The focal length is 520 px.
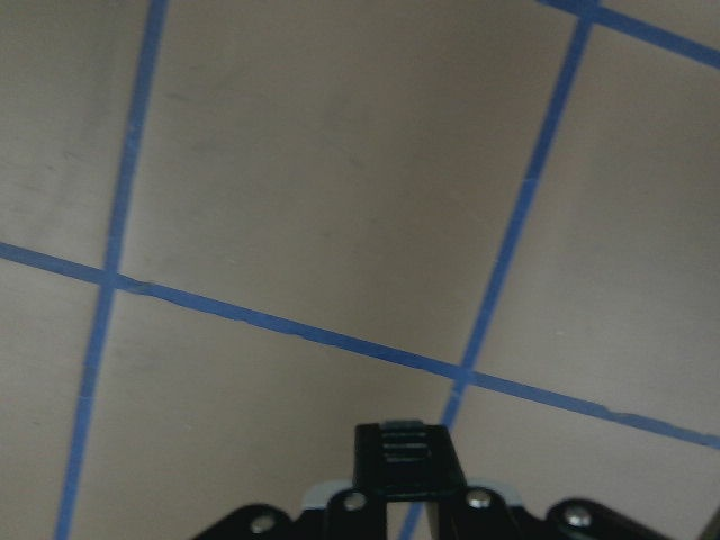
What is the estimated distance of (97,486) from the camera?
36.6 cm

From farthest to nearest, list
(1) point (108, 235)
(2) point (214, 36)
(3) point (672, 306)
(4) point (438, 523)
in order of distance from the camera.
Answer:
1. (3) point (672, 306)
2. (1) point (108, 235)
3. (2) point (214, 36)
4. (4) point (438, 523)

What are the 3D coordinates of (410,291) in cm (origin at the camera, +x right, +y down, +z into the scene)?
(3.1, 1.4, 34.3)

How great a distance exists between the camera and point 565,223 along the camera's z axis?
33.8 centimetres

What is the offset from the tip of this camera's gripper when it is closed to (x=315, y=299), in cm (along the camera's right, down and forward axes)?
(-4.2, -3.8, 18.1)

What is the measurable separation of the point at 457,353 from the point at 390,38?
0.670ft

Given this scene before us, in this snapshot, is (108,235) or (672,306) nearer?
(108,235)

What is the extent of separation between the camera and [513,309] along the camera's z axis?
1.148 feet

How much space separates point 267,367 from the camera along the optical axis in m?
0.351

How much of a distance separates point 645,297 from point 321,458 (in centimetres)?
24.8

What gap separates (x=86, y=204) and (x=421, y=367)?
23.8 centimetres

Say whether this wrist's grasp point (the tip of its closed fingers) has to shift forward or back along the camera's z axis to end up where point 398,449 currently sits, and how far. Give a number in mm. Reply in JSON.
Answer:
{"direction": "back", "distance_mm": 21}

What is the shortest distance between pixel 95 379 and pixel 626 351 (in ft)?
1.182

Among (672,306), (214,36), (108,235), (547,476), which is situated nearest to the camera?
(214,36)

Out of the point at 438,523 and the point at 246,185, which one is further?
the point at 246,185

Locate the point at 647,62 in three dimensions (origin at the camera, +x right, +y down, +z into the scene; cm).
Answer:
(17.3, -12.6, 31.7)

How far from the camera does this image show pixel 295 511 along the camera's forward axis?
14.87 inches

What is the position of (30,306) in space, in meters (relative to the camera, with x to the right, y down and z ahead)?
(-0.212, 0.023, 0.333)

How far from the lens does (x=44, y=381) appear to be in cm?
34.6

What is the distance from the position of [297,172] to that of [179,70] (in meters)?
0.089

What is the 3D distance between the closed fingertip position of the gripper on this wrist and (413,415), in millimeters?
210

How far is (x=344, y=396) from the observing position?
1.177ft

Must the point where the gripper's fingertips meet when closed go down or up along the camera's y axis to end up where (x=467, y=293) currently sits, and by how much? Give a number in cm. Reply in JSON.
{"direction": "up", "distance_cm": 4.2}

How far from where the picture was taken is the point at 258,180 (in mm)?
322

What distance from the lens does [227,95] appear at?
31.0 centimetres

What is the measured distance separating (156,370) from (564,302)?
27.5 cm
